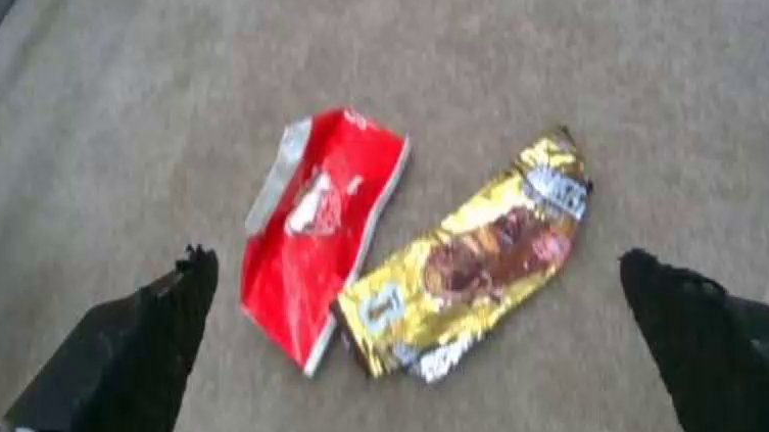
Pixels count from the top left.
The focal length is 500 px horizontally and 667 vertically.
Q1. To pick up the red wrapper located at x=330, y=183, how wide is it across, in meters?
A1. 0.086 meters

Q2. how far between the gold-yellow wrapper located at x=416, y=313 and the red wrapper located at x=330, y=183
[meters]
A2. 0.103 meters

